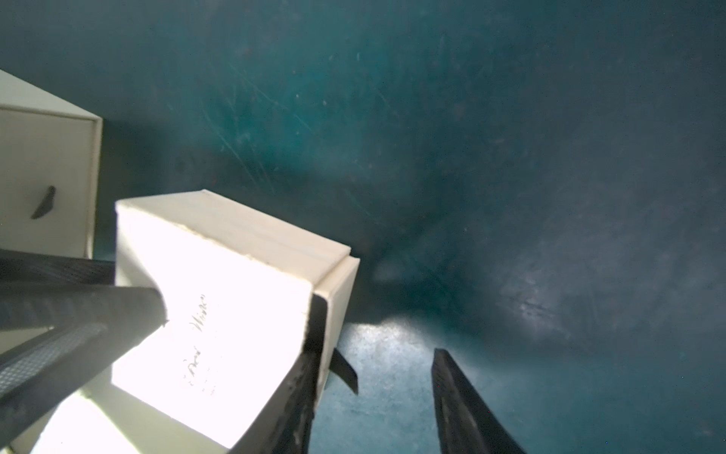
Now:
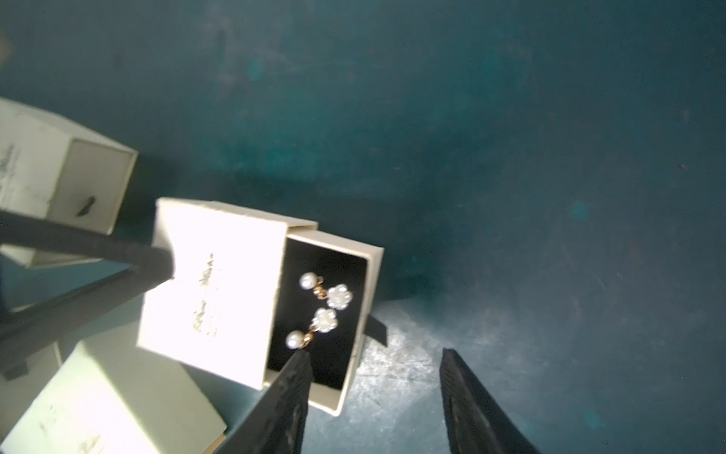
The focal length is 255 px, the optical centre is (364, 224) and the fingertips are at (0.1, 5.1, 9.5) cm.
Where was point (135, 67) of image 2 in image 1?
out of view
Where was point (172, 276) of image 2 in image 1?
[164, 319]
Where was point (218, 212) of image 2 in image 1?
[209, 242]
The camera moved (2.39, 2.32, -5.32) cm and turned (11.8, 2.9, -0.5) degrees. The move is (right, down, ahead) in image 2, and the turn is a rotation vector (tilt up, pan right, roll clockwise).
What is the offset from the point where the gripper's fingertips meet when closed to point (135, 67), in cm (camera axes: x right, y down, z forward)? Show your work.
In image 1: out of view, so can't triangulate
Depth by eye ~ 18.7 cm
Right of the camera ~ -16.9 cm
Down from the camera ~ -10.8 cm
From the fingertips = (right, down, depth) - fingertips = (-16.9, -10.8, 18.7) - (0.1, 5.1, 9.5) = (-17.0, -15.9, 9.2) cm
Would closing now pinch that exact spot? no
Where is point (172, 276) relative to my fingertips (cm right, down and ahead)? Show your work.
In image 1: (164, 319)
Lens distortion: small
With the camera's turn undone = (164, 319) rotated by (-11.8, -2.9, 0.5) degrees = (117, 389)
Shift in y = 389 - 276 = 113 px
Pixels from centre = 389 - 224 = 165 px
Depth = (focal length * move down - pixels from centre * move ahead) / shift = (255 * 2.32 - 165 * (-5.32)) / 113 = (591.6 - (-877.8)) / 113 = 1469.4 / 113 = 13.0 cm
Right of the camera ~ -9.8 cm
Down from the camera ~ 2.5 cm
From the fingertips = (right, down, depth) - fingertips = (-9.8, 2.5, 13.0) - (0.1, 5.1, 9.5) = (-9.9, -2.6, 3.5) cm
Would closing now pinch that exact spot? no
